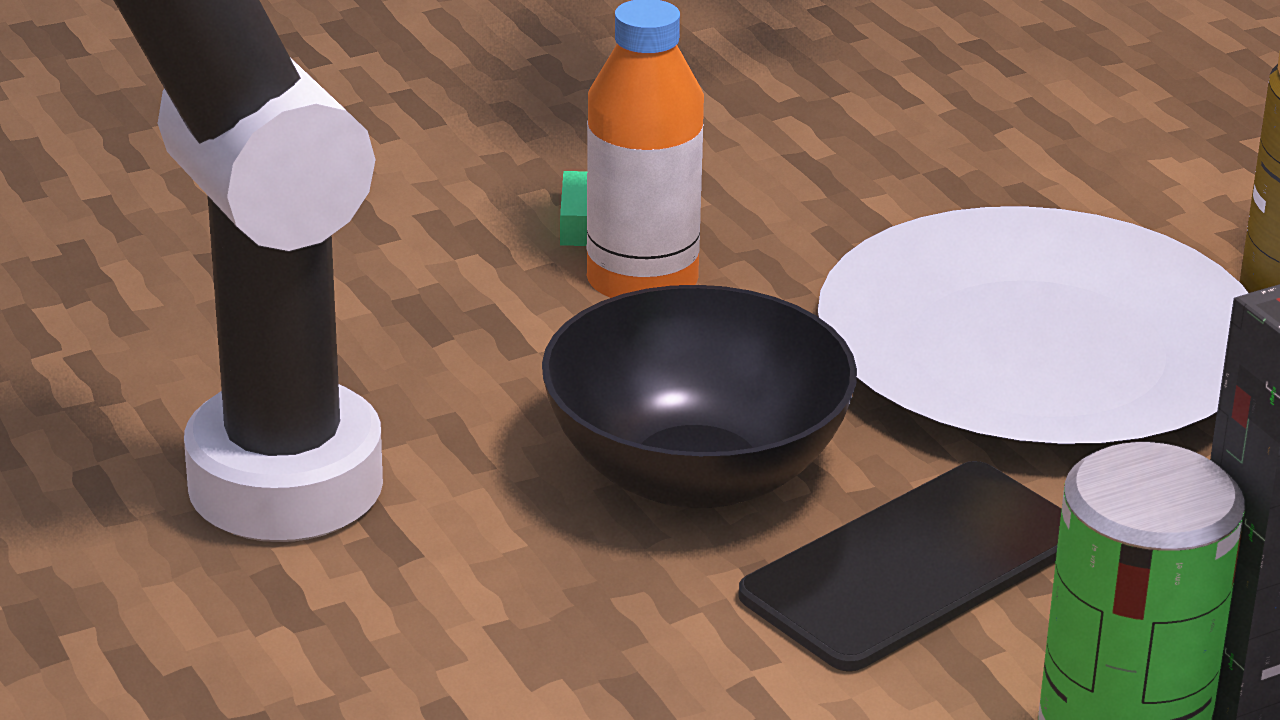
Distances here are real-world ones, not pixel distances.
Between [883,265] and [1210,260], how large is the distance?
15.7 cm

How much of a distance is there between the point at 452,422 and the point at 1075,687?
1.138 ft

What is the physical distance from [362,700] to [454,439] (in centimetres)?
18.5

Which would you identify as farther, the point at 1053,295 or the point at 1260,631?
the point at 1053,295

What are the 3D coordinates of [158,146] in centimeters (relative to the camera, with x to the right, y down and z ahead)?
(-25.1, -11.1, 155.5)

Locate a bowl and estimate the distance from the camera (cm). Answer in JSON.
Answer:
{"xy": [698, 391], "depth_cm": 134.7}

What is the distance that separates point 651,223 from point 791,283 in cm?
8.5

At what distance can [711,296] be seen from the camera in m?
1.34

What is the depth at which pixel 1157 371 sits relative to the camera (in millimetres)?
1380

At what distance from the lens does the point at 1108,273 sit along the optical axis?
1.45 m

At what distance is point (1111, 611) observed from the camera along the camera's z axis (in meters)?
1.09

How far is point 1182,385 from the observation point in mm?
1361

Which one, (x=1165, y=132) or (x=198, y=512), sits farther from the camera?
(x=1165, y=132)

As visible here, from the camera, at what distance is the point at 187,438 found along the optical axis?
50.06 inches

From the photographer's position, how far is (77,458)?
1.31 meters

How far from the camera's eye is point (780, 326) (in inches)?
52.62

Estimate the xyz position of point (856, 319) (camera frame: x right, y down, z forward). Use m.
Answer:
(0.101, -0.019, 1.395)

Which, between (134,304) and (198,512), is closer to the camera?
(198,512)

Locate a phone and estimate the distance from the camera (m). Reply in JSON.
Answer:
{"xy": [906, 566], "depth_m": 1.243}
